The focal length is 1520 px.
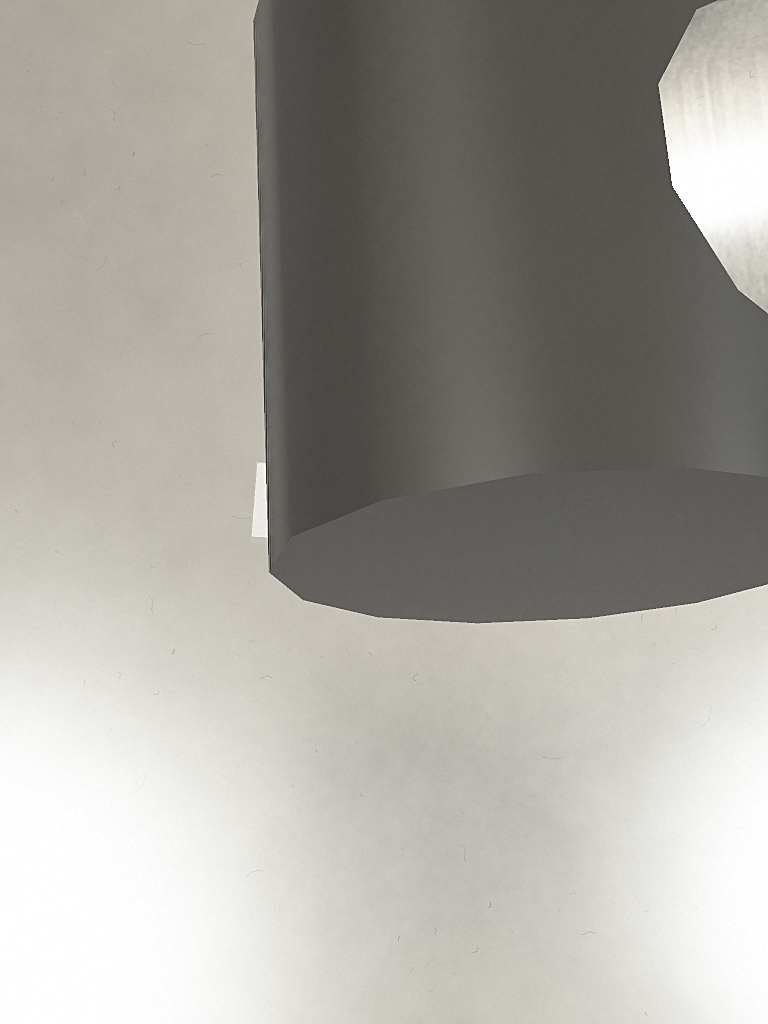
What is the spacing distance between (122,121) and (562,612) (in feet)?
2.137

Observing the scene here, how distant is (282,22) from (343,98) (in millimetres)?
30

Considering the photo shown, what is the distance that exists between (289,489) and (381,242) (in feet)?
0.145

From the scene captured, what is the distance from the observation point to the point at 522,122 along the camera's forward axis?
245mm

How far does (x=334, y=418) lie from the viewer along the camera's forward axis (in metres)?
0.251

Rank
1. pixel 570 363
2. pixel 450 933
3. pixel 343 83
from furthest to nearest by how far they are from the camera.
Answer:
pixel 450 933 > pixel 343 83 > pixel 570 363

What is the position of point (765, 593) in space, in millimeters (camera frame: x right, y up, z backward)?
(203, -43, -813)

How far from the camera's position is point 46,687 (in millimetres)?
798

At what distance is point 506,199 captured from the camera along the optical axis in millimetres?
241

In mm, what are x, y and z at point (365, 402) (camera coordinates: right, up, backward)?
(-3, 18, -245)

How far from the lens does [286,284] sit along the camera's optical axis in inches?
10.54

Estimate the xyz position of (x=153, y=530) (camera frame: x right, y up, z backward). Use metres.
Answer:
(-0.124, -0.010, -0.822)

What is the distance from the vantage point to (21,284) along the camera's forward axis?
2.832ft

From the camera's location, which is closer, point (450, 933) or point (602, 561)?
point (602, 561)

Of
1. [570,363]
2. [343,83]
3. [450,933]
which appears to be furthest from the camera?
[450,933]

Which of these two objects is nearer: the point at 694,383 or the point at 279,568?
the point at 694,383

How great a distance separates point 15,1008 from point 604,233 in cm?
62.7

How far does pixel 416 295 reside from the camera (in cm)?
24.4

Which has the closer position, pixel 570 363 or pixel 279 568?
pixel 570 363

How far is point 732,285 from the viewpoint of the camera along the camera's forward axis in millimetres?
244

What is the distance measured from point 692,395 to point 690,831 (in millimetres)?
584

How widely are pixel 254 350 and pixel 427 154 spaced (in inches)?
23.96

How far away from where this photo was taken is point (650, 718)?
794 millimetres
